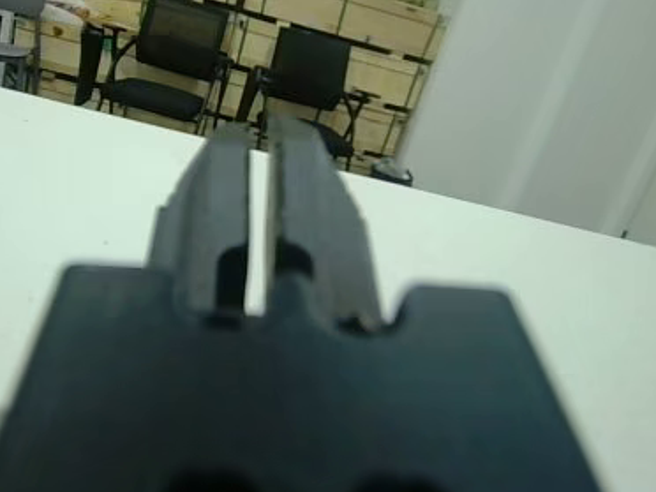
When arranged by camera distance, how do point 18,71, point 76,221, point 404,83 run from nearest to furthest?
point 76,221, point 18,71, point 404,83

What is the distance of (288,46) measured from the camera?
235.1 centimetres

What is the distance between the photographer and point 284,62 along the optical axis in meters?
2.370

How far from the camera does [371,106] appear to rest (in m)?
2.708

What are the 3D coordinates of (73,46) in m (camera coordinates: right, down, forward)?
(-1.194, -0.933, 2.228)

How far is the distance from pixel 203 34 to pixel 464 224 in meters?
2.097

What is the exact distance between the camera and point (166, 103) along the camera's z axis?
213.0cm

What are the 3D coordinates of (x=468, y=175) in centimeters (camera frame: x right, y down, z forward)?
(68.0, -35.2, 265.4)

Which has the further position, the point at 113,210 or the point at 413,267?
the point at 413,267

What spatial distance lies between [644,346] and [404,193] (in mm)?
287

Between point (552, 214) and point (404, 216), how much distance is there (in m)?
2.378

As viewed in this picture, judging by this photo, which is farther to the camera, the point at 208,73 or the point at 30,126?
the point at 208,73

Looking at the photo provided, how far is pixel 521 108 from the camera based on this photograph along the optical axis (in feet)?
8.308

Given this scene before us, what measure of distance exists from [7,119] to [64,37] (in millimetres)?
2148

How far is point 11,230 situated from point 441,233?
400 mm

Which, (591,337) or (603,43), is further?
(603,43)

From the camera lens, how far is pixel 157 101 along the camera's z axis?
211.8 cm

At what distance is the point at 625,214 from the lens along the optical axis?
264.8cm

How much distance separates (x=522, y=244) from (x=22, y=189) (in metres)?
0.499

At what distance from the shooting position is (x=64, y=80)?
2286mm

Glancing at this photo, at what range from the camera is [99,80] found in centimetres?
227.9

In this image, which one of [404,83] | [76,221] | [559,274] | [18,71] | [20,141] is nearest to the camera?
[76,221]

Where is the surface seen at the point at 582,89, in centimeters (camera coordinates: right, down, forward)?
(115.9, -72.6, 250.4)
